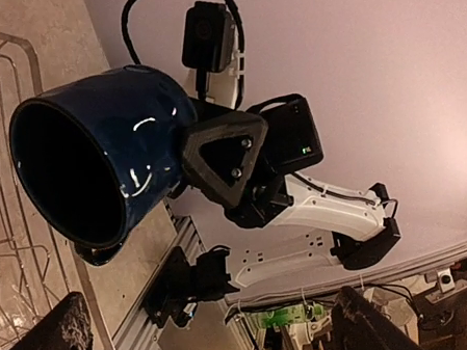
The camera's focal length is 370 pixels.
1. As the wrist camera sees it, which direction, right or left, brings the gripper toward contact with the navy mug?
left
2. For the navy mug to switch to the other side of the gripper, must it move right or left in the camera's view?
right
